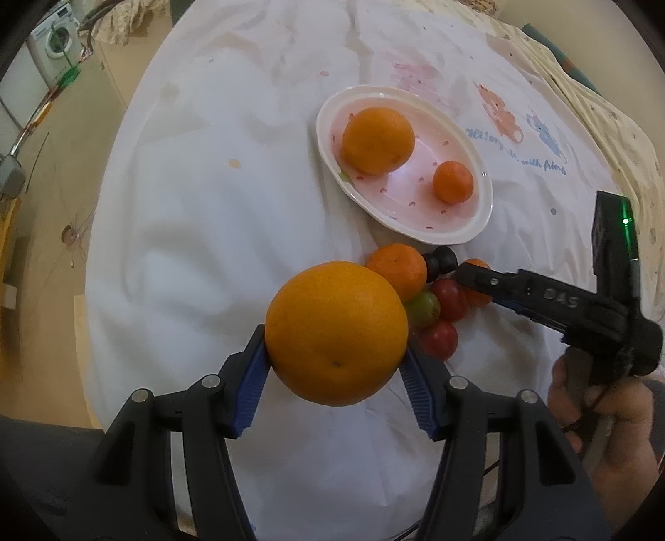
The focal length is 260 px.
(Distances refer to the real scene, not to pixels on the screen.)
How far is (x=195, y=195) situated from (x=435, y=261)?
0.193 m

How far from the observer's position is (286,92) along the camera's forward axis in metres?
0.225

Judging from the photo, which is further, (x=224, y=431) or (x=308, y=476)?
(x=308, y=476)

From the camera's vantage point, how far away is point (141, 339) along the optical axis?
128 millimetres

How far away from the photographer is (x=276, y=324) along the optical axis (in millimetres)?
97

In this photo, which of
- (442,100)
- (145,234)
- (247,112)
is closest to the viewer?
(145,234)

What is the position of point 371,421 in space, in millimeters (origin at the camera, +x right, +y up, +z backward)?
(26, -108, -156)

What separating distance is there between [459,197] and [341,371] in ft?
0.692

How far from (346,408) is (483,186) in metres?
0.258

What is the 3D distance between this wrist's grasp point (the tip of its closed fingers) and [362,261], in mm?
80

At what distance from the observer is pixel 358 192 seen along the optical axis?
0.687 ft

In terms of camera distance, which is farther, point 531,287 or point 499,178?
point 499,178

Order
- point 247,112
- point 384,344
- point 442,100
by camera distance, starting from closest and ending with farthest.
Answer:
1. point 384,344
2. point 247,112
3. point 442,100

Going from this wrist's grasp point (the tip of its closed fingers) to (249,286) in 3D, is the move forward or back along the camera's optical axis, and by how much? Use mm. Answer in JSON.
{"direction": "forward", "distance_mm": 27}

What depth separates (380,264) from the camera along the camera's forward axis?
0.177 metres

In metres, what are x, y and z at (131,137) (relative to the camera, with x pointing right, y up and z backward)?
(-0.216, 0.138, -0.182)

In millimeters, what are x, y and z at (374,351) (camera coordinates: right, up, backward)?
(15, -31, -90)

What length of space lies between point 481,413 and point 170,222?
7.75 inches

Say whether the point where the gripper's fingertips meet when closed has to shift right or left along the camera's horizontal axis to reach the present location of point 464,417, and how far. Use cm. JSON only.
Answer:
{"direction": "right", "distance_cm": 3.7}

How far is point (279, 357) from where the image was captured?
9.6 centimetres

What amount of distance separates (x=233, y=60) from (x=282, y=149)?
0.164 metres

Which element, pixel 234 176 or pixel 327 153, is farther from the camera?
pixel 327 153

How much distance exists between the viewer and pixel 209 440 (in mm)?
48

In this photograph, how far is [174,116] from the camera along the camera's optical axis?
6.98 inches

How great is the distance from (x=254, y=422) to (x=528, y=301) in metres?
0.185

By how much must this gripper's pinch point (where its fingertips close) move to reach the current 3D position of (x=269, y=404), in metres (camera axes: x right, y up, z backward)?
(-0.040, -0.051, -0.011)

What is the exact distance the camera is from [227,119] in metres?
0.184
